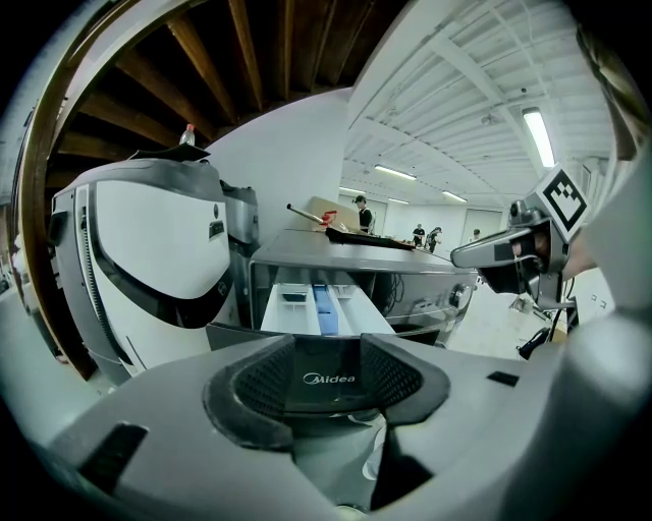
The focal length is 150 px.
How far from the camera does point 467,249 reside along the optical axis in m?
0.155

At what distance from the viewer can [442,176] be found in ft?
9.952

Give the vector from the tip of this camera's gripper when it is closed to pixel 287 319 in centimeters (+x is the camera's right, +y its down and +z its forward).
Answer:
(-5.2, 1.3, 5.3)

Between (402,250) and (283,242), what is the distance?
1.296 ft

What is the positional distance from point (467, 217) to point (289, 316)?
6.252m

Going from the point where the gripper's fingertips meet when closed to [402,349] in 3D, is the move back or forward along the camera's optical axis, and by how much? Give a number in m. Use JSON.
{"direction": "back", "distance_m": 0.045}

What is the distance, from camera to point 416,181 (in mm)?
3679

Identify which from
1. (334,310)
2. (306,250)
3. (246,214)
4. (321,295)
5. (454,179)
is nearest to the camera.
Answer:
(334,310)

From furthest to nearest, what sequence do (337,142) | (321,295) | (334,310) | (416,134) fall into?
(416,134)
(337,142)
(321,295)
(334,310)

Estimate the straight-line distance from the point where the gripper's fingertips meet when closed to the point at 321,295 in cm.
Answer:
14.7

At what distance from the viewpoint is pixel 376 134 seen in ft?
7.067

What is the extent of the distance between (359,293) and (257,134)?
1.731m

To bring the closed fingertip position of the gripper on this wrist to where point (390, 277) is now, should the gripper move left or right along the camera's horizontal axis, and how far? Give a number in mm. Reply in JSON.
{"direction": "right", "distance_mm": 104}

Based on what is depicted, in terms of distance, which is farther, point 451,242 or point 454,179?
point 451,242

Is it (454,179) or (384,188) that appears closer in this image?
(454,179)

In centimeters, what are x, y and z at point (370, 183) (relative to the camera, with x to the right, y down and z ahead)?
(134.8, -238.8, 441.2)

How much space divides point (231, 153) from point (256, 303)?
64.92 inches

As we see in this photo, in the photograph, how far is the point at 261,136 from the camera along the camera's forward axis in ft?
3.908

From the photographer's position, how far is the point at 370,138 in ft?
7.570

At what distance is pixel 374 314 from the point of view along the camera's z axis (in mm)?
206

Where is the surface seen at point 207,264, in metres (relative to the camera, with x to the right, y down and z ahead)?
(-0.384, 0.013, 0.421)

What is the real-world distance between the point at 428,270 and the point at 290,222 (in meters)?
1.485

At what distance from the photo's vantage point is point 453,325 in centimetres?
35.2

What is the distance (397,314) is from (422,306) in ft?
0.211

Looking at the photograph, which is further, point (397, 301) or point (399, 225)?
point (399, 225)

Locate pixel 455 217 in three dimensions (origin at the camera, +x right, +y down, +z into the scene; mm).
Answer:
(4360, -1453, 4216)

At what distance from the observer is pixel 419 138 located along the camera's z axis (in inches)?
77.57
